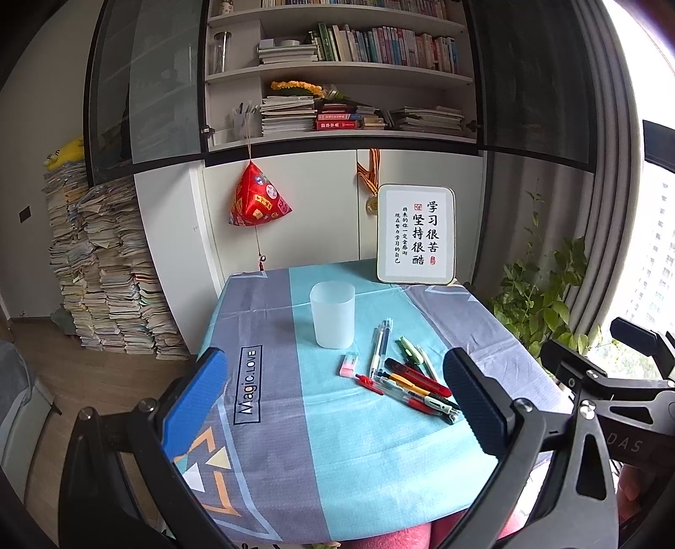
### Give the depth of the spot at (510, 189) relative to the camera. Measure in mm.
About 807 millimeters

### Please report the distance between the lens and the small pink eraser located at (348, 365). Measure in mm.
About 380 millimeters

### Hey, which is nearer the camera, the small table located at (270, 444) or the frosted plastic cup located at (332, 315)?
The small table

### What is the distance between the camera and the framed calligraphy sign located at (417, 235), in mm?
About 596 millimeters

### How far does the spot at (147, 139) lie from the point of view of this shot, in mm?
About 551 millimeters

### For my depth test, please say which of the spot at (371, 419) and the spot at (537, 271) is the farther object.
The spot at (537, 271)

